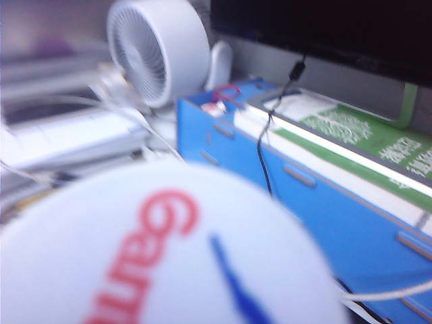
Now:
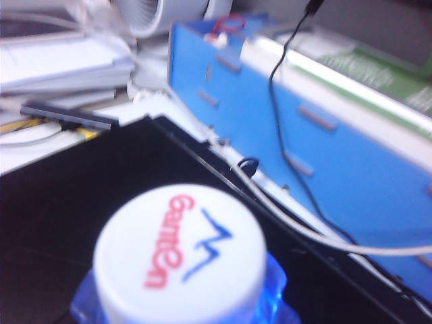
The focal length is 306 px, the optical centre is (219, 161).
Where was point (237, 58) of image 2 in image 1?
[231, 125]
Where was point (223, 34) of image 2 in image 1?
[220, 102]
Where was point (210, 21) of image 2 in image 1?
[209, 92]
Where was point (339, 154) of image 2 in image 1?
[321, 207]
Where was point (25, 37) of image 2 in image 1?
[55, 117]
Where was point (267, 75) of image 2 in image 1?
[256, 140]
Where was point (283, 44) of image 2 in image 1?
[268, 111]
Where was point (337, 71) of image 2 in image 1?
[315, 132]
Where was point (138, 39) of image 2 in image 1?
[152, 108]
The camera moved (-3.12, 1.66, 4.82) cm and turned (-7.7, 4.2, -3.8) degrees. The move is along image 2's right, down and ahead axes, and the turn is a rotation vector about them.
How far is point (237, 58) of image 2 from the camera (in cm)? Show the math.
In image 1: (231, 125)
Lens distortion: small
Without the rotation = (231, 125) rotated by (7.7, -4.2, 3.8) degrees = (212, 83)
Disparity in x = 212 − 237 = -25 px
Pixels from centre = 212 − 219 = -7 px
Depth = (focal length × move right − pixels from centre × move ahead) ÷ disparity = (306 × (-3.12) − (-7) × 4.82) ÷ (-25) = (-954.72 − (-33.74)) ÷ (-25) = -920.98 ÷ (-25) = 36.8 cm
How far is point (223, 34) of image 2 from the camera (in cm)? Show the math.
In image 1: (220, 102)
Lens distortion: small
Without the rotation = (220, 102) rotated by (7.7, -4.2, 3.8) degrees = (203, 57)
Disparity in y = 57 − 34 = 23 px
Pixels from centre = 57 − 161 = -104 px
Depth = (focal length × move down − pixels from centre × move ahead) ÷ disparity = (306 × 1.66 − (-104) × 4.82) ÷ 23 = (507.96 − (-501.28)) ÷ 23 = 1009.24 ÷ 23 = 43.9 cm
